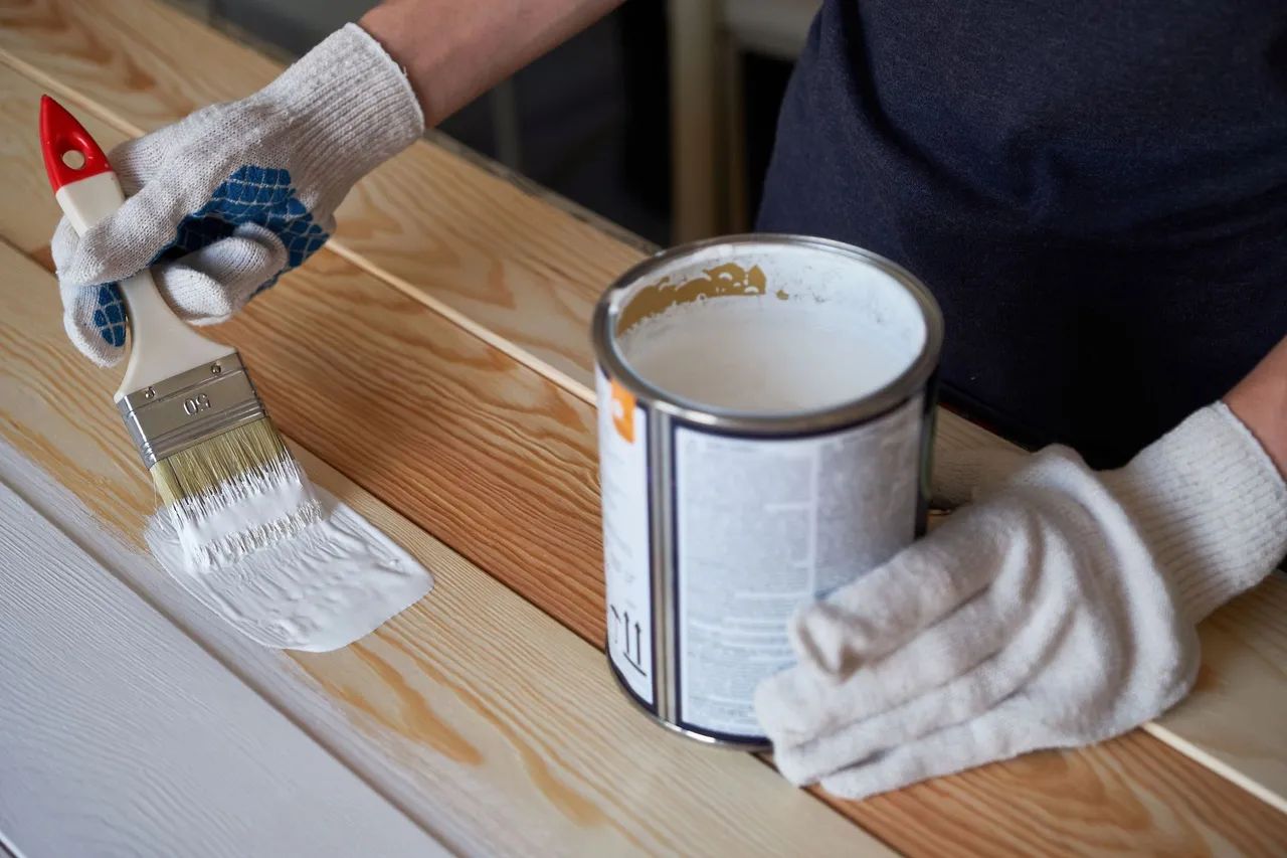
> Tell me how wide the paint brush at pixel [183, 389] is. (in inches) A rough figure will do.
2
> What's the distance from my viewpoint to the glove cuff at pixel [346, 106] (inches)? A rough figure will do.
33
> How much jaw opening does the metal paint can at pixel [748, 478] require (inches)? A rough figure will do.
4
